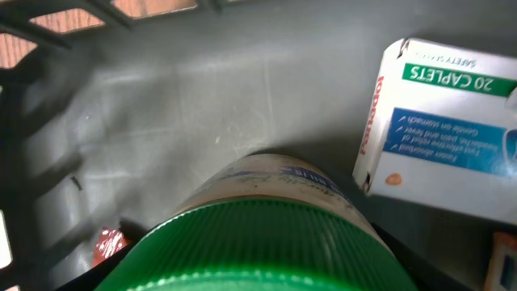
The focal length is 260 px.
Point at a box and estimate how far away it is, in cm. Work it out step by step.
Location: (437, 158)
Edges: (433, 206), (465, 49)
Span in pixels = √((465 - 433)² + (206 - 49)²) = 160 px
Real span ≈ 4.9 cm
Depth = focal length · real span / span in pixels = 260 · 4.9 / 160 = 8.0 cm
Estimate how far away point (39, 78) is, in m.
0.114
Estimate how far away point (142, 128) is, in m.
0.121
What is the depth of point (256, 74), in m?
0.110
